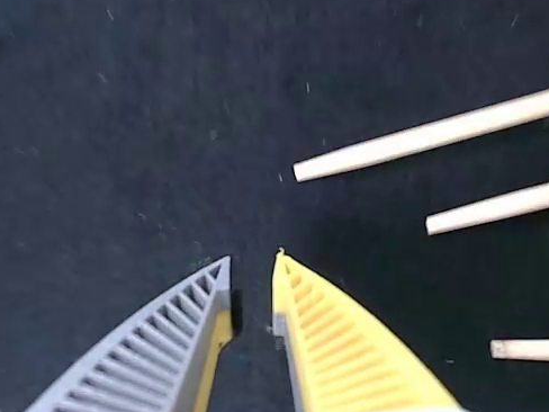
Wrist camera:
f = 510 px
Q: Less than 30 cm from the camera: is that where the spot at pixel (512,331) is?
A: Yes
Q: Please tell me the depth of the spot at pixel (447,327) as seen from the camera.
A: 13.8 cm
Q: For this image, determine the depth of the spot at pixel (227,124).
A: 15.0 cm
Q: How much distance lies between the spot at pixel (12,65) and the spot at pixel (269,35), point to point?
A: 8.5 cm
